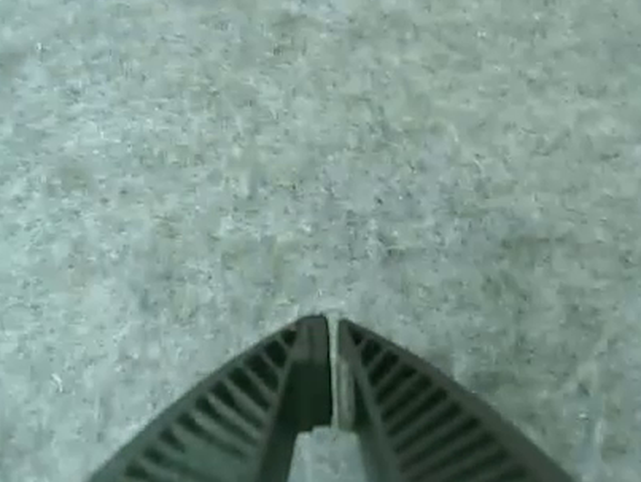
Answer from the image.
[request] The spot at (419,42) — depth (millimetres)?
[reply] 253 millimeters
[request] between the spot at (102,16) and the spot at (578,167) which is further from camera
[reply] the spot at (102,16)
[request] Please tell me the depth of the spot at (148,182) as seen from the camera. (in millimetres)
[reply] 226 millimeters
